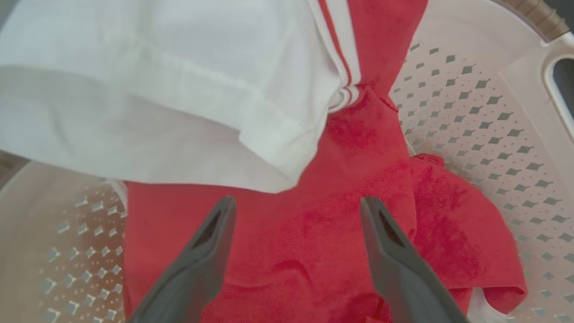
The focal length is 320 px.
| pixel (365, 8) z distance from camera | 139 millimetres. |
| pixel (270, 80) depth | 114 millimetres. |
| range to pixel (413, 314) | 66 millimetres. |
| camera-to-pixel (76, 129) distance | 111 millimetres. |
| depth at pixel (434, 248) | 195 millimetres. |
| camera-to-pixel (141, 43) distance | 102 millimetres. |
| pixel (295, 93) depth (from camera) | 117 millimetres. |
